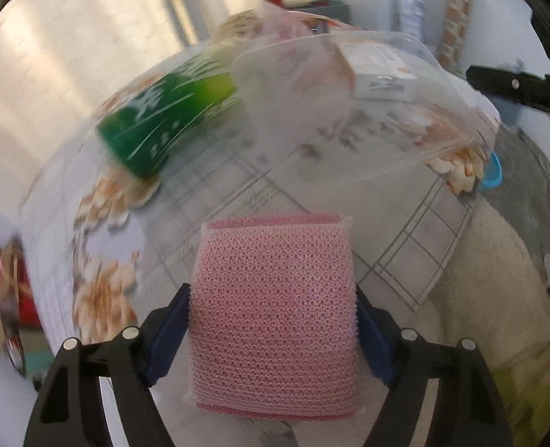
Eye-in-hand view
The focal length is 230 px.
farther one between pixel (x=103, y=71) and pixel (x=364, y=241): Pixel (x=103, y=71).
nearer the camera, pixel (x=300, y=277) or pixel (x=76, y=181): Pixel (x=300, y=277).
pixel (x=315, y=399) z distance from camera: 7.6 cm.
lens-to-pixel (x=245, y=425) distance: 9.4 cm.
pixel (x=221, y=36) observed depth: 27.0 cm.
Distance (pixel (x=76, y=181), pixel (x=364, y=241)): 35.7 cm.
